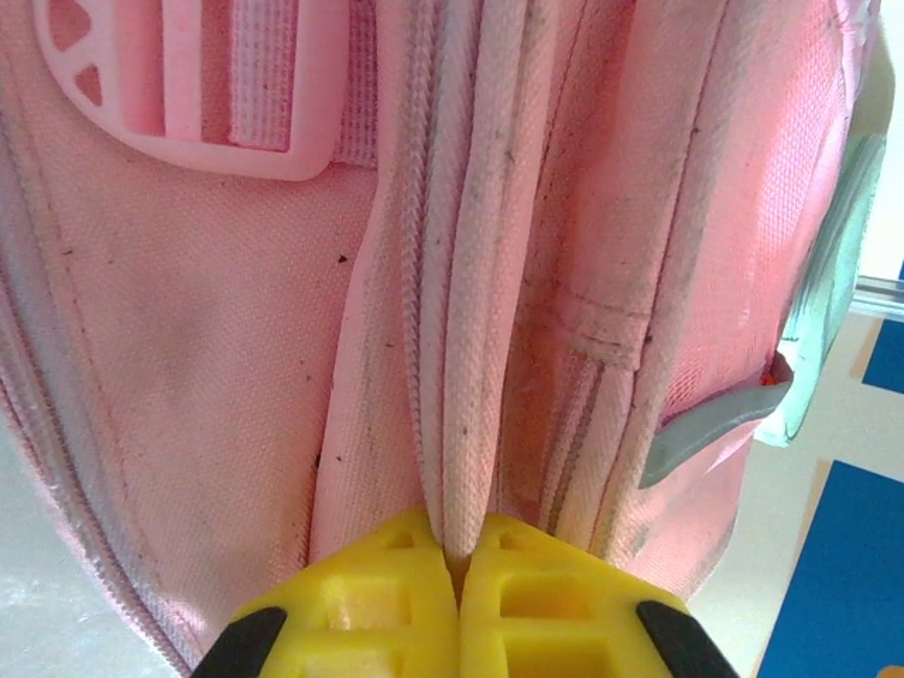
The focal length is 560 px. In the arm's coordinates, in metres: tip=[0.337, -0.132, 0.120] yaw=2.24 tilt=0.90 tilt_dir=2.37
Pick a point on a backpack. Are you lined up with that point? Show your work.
Backpack: at (462, 260)
Where the gripper would land if lowered straight down: (393, 502)
Offset right in the picture ~ -0.001 m
Offset up in the picture ~ 0.049 m
Picture right, in the arm's axes = (cos(yaw), sin(yaw)) = (cos(2.24), sin(2.24)) = (-0.620, 0.784)
Picture up, in the arm's axes = (-sin(yaw), cos(yaw)) = (-0.784, -0.620)
Move = offset right * picture right + offset up * picture up = -0.001 * (-0.620, 0.784) + 0.049 * (-0.784, -0.620) = (-0.038, -0.031) m
Target = tip + move = (0.337, -0.132) + (-0.038, -0.031) = (0.299, -0.163) m
Length of the move = sqrt((-0.038)**2 + (-0.031)**2) = 0.049 m
Lined up (within 0.02 m)? 0.049 >= 0.02, so no
